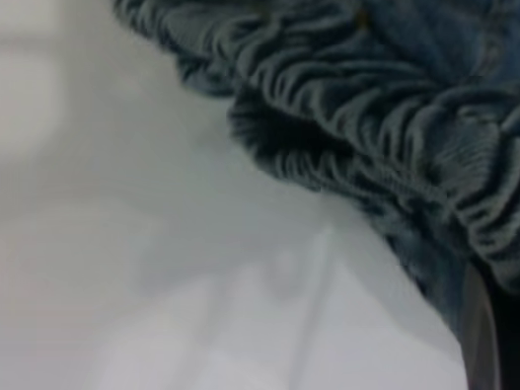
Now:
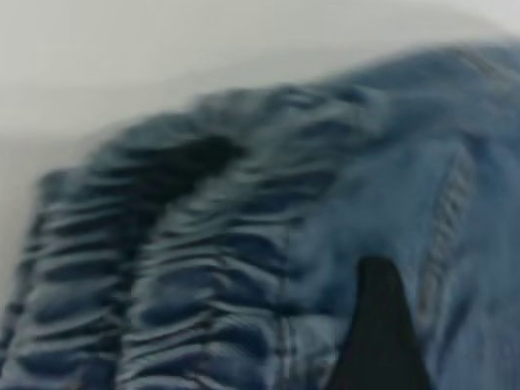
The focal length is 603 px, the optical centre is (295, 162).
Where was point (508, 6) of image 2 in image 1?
out of view
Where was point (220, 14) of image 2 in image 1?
out of view
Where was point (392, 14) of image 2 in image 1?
out of view
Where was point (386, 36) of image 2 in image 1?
out of view
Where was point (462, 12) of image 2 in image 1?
out of view
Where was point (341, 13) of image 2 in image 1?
out of view
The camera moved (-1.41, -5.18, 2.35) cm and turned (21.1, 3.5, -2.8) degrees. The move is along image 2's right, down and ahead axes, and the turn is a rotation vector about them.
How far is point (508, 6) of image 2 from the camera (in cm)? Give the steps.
Match in image 1: out of view, so can't triangulate
Estimated depth ≈ 39.5 cm
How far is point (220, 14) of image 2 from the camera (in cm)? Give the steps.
Match in image 1: out of view, so can't triangulate
Estimated depth ≈ 30.8 cm
